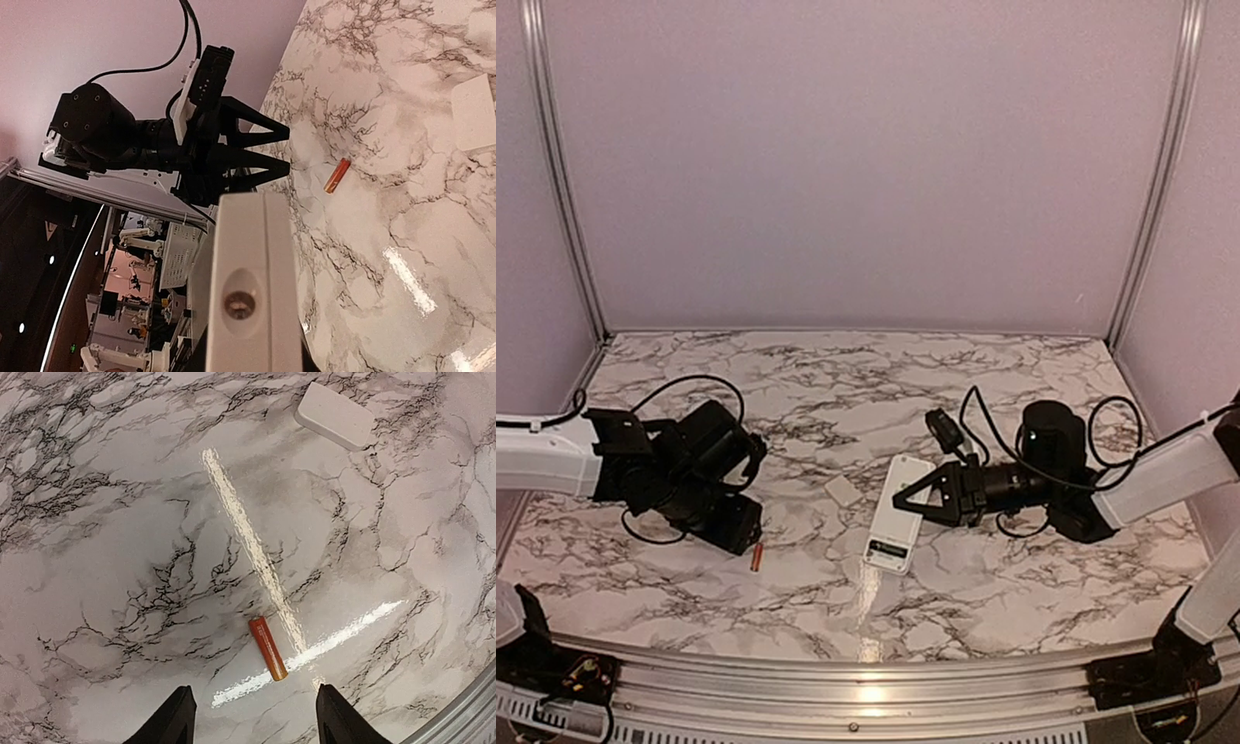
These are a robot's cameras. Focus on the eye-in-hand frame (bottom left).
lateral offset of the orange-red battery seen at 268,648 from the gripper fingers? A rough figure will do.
right by 8 mm

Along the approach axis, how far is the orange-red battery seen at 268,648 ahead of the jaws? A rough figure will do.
55 mm

